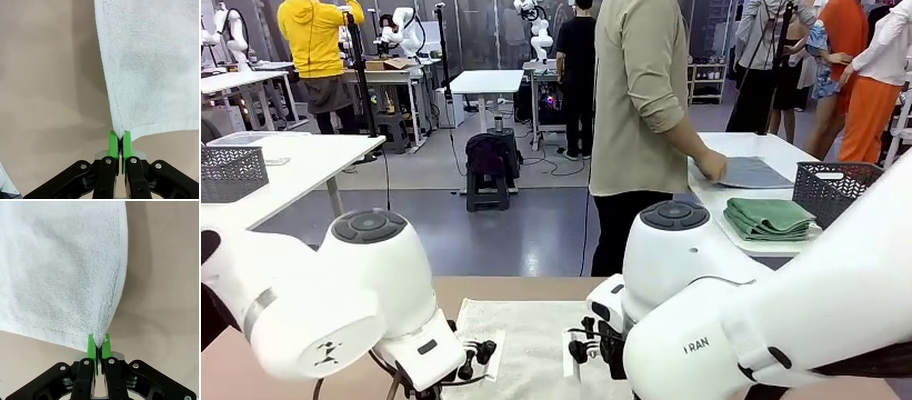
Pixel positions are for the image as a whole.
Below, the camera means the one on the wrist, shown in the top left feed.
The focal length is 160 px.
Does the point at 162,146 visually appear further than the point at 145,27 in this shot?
Yes

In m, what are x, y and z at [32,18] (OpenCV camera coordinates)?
(-0.069, -0.081, 0.132)

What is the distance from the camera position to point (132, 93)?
0.15 meters

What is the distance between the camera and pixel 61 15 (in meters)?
0.13

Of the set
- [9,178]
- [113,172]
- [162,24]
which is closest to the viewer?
[113,172]

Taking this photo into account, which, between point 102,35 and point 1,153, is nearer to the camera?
point 102,35

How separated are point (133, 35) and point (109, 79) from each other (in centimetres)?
4.8

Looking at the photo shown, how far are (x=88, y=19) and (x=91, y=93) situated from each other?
7.8 centimetres

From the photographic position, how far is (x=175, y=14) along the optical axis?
124mm

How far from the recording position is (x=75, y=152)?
0.20 m

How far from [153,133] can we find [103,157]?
96 millimetres

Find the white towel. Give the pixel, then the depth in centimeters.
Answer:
[178,61], 14.4 centimeters

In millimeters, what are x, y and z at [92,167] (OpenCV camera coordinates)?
(-6, 48, 102)

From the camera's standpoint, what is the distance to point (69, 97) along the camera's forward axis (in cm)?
16.8

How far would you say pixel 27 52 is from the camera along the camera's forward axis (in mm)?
145

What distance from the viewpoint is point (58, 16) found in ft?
0.44

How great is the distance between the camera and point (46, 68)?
153mm

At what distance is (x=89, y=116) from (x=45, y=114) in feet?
0.17
